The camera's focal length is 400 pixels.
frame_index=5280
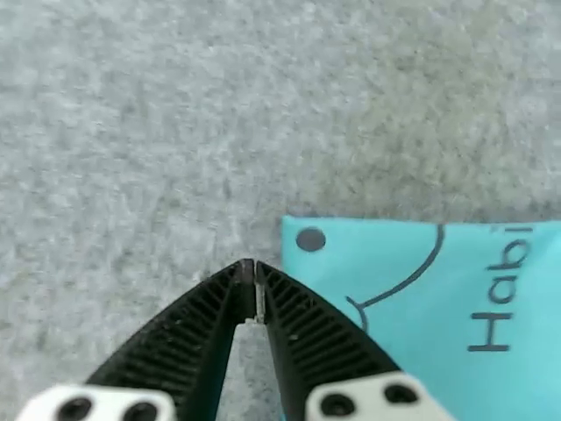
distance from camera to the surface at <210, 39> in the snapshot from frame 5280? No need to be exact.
16 centimetres.

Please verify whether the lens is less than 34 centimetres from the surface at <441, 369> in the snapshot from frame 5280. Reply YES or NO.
YES.

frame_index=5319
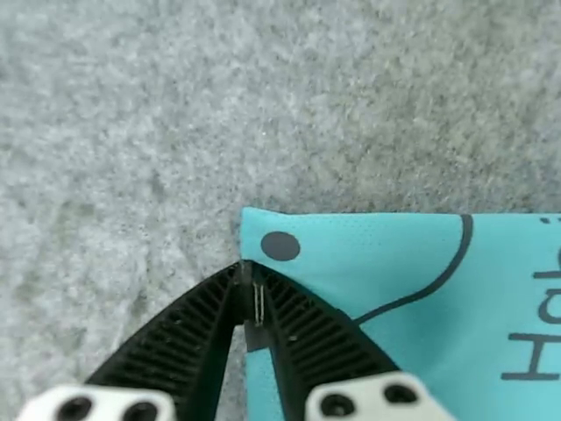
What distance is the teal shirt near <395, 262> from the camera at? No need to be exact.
15 centimetres.

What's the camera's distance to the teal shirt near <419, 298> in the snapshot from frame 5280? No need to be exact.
15 centimetres.

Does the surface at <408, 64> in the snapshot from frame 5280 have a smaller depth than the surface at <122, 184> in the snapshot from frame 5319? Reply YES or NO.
NO.

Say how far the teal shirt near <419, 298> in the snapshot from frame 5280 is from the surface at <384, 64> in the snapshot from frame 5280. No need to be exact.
10 centimetres.

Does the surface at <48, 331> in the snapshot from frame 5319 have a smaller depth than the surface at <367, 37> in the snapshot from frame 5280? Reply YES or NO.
YES.

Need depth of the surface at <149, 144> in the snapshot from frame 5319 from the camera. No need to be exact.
13 centimetres.

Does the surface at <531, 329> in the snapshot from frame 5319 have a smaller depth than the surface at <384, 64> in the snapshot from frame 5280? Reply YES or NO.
YES.

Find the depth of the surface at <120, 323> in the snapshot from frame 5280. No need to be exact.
16 centimetres.

